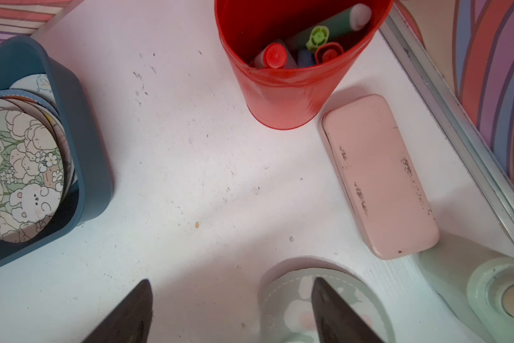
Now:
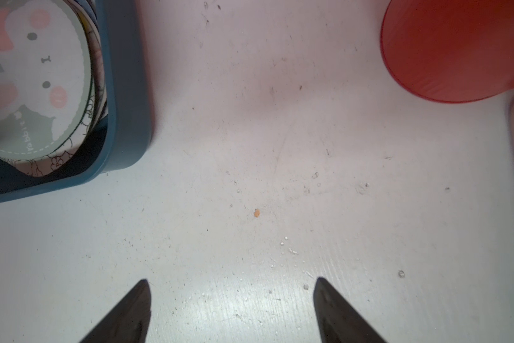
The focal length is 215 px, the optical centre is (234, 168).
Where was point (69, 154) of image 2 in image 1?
[49, 216]
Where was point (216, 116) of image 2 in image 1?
[157, 165]
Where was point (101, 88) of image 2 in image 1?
[69, 163]
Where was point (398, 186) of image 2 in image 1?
[276, 184]
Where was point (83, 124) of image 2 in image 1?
[56, 191]
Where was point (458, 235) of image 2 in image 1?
[314, 205]
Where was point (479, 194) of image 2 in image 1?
[318, 177]
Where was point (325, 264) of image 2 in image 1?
[247, 247]
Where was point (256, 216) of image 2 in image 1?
[197, 227]
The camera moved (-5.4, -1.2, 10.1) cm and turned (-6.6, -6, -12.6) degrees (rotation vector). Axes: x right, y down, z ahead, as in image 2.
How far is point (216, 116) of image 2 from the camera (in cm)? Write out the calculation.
In image 1: (157, 165)
Lens distortion: small
With the camera's turn undone = (157, 165) rotated by (6.6, 6, 12.6) degrees = (186, 127)
Disparity in x = 186 − 216 = -30 px
Pixels from centre = 186 − 234 = -48 px
Depth = (focal length × move right − pixels from centre × move ahead) ÷ disparity = (215 × (-5.4) − (-48) × 10.1) ÷ (-30) = (-1161 − (-484.8)) ÷ (-30) = -676.2 ÷ (-30) = 22.5 cm
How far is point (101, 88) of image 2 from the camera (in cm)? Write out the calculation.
In image 1: (69, 163)
Lens distortion: small, but non-square pixels can throw off triangulation
Depth by eye ≈ 24.5 cm
